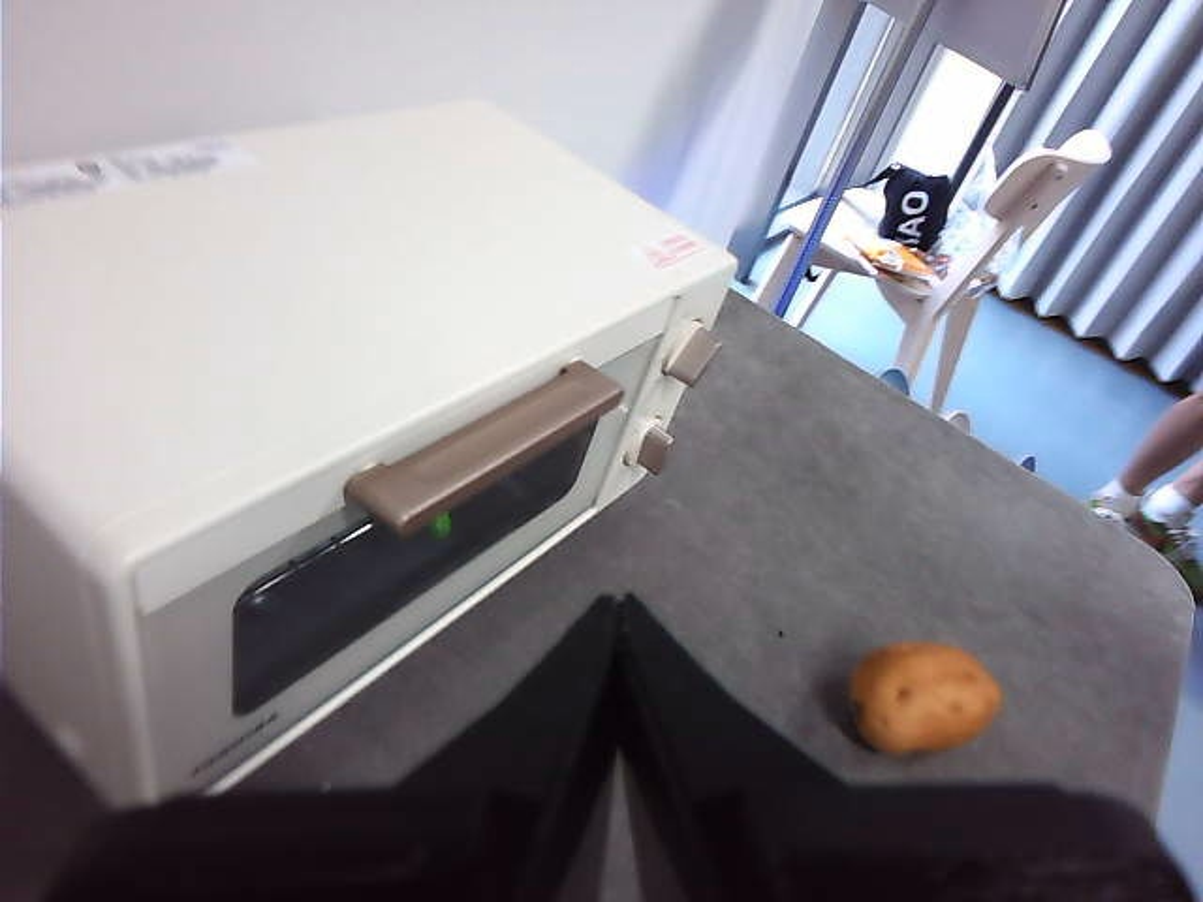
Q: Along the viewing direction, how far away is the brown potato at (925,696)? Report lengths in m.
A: roughly 0.486 m
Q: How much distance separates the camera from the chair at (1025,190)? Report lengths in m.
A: roughly 1.607 m
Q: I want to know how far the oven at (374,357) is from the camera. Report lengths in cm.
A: roughly 32.7 cm
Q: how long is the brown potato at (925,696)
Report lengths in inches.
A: roughly 3.4 in
